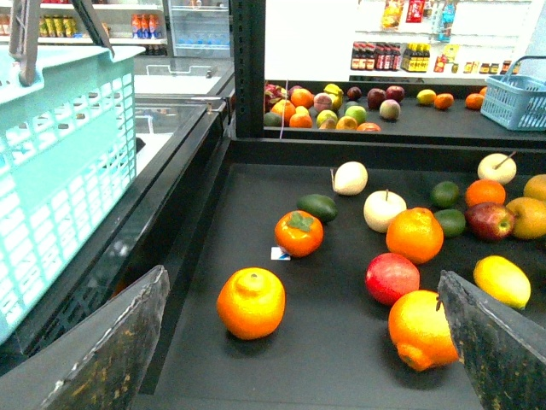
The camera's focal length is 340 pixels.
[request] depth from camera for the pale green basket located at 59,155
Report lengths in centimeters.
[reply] I'd estimate 32 centimeters.
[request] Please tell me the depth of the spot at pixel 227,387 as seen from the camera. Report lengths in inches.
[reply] About 17 inches.
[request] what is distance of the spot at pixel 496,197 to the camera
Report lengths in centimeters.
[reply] The depth is 74 centimeters.
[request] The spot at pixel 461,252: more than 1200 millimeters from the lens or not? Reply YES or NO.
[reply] NO
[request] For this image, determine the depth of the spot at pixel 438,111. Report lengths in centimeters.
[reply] The depth is 150 centimeters.
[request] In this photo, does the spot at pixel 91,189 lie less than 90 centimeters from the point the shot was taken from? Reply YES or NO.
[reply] YES
